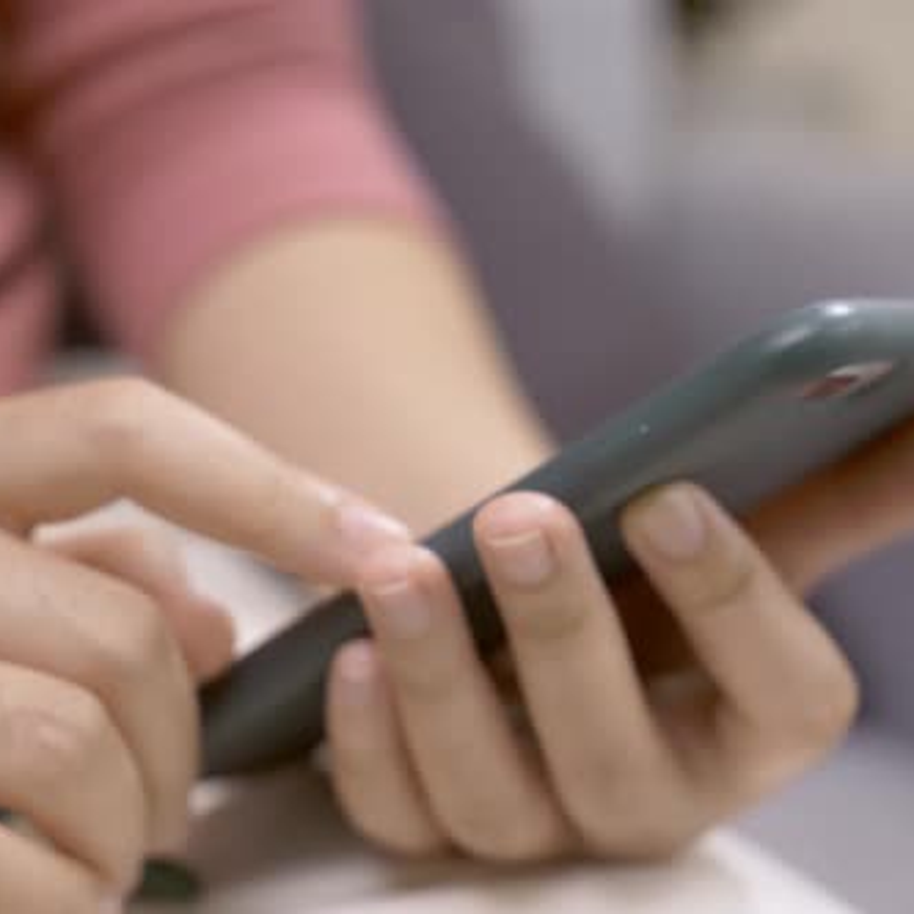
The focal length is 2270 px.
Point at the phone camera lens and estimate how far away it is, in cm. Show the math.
Position in the image: (849, 381)
Edge pixels: (802, 397), (893, 367)
Span in pixels = √((893 − 802)² + (397 − 367)²) = 96 px
True span ≈ 1.5 cm
Depth = focal length × true span ÷ span in pixels = 2270 × 1.5 ÷ 96 = 35.5 cm
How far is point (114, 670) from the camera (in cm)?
37.4
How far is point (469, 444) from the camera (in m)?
0.487
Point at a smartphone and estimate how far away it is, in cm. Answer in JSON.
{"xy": [631, 455], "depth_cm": 34.9}
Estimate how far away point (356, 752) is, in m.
0.397
